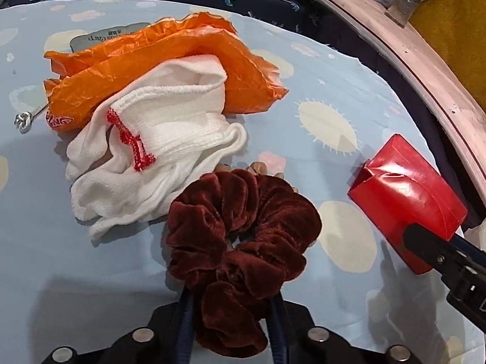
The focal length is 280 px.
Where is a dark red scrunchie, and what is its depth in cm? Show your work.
Position in the image: (220, 206)
Opposite edges: (167, 226), (283, 282)
Span in pixels = √((283 − 167)² + (282 − 226)²) = 129 px
Real span ≈ 5.1 cm
Depth = focal length × real span ÷ span in pixels = 280 × 5.1 ÷ 129 = 11.1 cm
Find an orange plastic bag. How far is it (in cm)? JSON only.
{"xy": [93, 73], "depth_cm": 9.1}
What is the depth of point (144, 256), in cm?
12.6
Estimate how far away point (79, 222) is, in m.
0.123
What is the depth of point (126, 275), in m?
0.120
